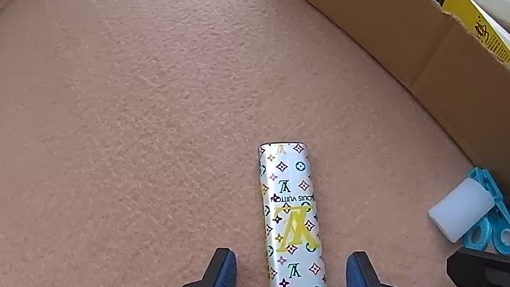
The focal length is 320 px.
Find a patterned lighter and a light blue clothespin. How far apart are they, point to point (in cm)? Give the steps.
Patterned lighter: at (294, 235), depth ≈ 12.6 cm
Light blue clothespin: at (493, 222), depth ≈ 14.9 cm
Difference in the image plane ≈ 11.1 cm
Depth difference = 14.9 - 12.6 = 2.3 cm
Distance = sqrt(difference in the image plane^2 + depth difference^2) = sqrt(11.1^2 + 2.3^2) = 11.3 cm
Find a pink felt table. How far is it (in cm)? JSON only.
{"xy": [110, 90], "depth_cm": 14.9}
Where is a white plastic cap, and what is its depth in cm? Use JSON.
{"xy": [460, 212], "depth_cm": 14.1}
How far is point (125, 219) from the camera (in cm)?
12.7
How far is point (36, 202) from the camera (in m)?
0.119
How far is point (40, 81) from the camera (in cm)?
14.4
